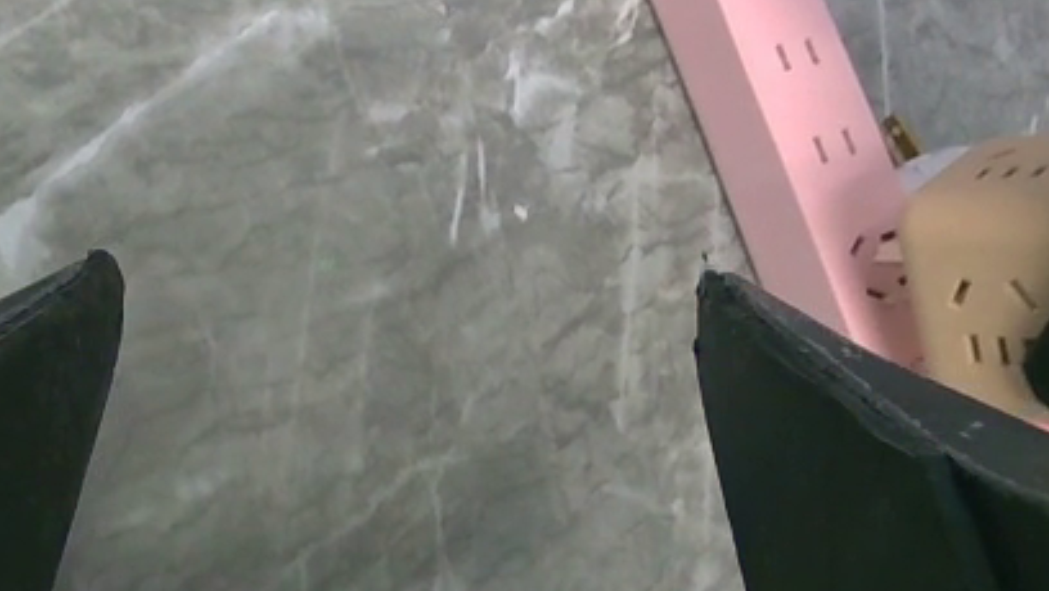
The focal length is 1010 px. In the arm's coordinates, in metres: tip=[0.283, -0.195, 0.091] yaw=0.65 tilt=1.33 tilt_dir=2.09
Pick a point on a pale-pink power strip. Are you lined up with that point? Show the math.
Pale-pink power strip: pixel (798, 150)
Spot straight below the gripper: (240, 379)
Gap right in the image: about 0.139 m
Gap up in the image: about 0.072 m
Image right, in the arm's axes = (cos(yaw), sin(yaw)) = (cos(0.65), sin(0.65)) = (0.796, 0.605)
Image up, in the arm's axes = (-sin(yaw), cos(yaw)) = (-0.605, 0.796)
Move = gap right * image right + gap up * image up = 0.139 * (0.796, 0.605) + 0.072 * (-0.605, 0.796) = (0.067, 0.141) m
Goal = tip + move = (0.283, -0.195) + (0.067, 0.141) = (0.350, -0.054) m
Distance to move = sqrt(0.067^2 + 0.141^2) = 0.156 m
Lined up (within 0.02 m)? 0.156 >= 0.02, so no
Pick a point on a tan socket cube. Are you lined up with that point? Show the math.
Tan socket cube: pixel (1004, 227)
Spot straight below the gripper: (240, 379)
Gap right in the image: about 0.142 m
Gap up in the image: about 0.034 m
Image right, in the arm's axes = (cos(yaw), sin(yaw)) = (cos(0.65), sin(0.65)) = (0.796, 0.605)
Image up, in the arm's axes = (-sin(yaw), cos(yaw)) = (-0.605, 0.796)
Move = gap right * image right + gap up * image up = 0.142 * (0.796, 0.605) + 0.034 * (-0.605, 0.796) = (0.092, 0.113) m
Goal = tip + move = (0.283, -0.195) + (0.092, 0.113) = (0.375, -0.082) m
Distance to move = sqrt(0.092^2 + 0.113^2) = 0.146 m
Lined up (within 0.02 m)? 0.146 >= 0.02, so no
